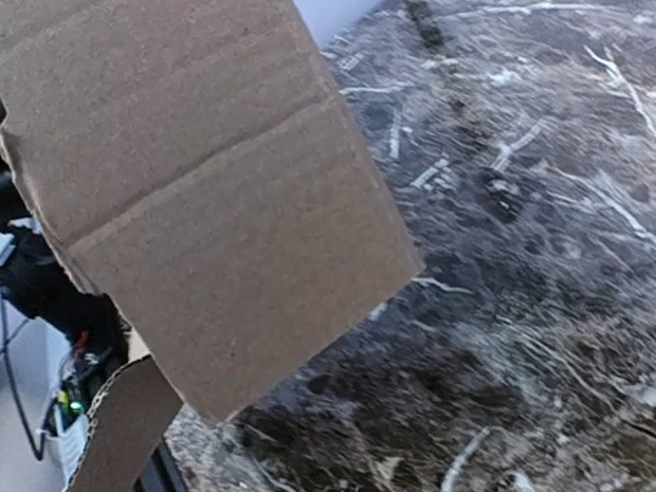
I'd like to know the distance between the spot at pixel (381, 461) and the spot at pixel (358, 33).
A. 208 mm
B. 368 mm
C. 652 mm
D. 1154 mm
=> C
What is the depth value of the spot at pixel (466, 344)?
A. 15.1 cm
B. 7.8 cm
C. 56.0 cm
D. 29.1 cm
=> D
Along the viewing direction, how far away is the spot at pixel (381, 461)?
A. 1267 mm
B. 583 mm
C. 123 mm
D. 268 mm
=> D
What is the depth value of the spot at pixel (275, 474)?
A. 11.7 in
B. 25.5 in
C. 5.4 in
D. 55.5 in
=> A
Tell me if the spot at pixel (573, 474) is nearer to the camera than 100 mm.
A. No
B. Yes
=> A
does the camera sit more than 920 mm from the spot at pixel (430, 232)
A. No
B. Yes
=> A
